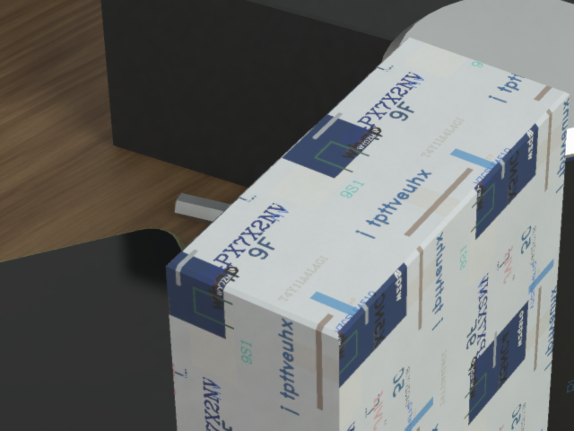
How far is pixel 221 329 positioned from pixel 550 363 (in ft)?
0.371

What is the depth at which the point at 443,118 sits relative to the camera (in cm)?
48.1

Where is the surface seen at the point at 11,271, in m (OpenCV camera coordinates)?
(-0.080, 0.016, 0.685)

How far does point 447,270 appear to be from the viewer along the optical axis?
464 millimetres

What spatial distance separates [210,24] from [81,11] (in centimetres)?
12.1

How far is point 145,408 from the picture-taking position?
0.639 metres

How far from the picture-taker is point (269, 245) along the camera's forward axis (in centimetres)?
45.1

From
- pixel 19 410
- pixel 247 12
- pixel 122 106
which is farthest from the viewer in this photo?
pixel 122 106

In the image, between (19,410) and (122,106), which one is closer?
(19,410)

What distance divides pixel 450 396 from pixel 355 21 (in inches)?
7.99

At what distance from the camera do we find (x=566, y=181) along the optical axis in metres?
0.548

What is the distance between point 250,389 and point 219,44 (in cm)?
25.6

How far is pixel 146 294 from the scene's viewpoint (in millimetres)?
676

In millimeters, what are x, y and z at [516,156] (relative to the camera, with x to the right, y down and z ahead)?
(46, -12, 475)

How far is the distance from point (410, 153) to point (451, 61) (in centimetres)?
3.3

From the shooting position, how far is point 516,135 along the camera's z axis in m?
0.476

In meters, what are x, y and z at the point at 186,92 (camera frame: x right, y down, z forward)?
(-0.031, -0.037, 0.713)

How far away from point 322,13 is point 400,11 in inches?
0.88

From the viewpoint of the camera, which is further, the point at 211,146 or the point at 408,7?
the point at 211,146

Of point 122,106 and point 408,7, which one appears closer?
point 408,7

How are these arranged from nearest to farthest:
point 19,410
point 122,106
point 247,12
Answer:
point 19,410 → point 247,12 → point 122,106

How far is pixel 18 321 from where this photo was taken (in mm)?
667

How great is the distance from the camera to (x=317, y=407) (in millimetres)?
446
